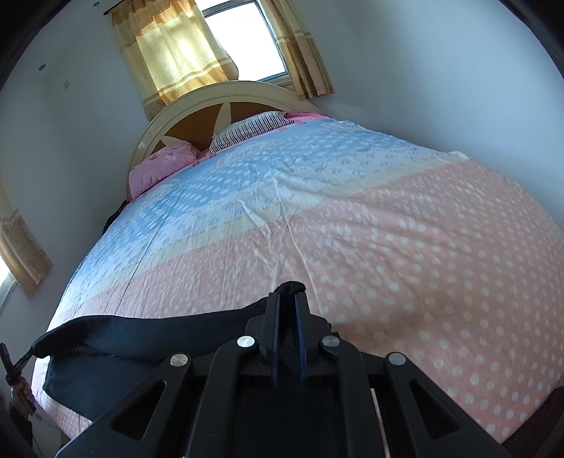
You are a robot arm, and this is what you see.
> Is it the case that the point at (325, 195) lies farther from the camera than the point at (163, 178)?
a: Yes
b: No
b
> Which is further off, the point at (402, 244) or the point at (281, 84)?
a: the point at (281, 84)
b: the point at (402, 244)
a
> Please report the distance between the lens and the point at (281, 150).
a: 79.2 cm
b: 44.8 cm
a
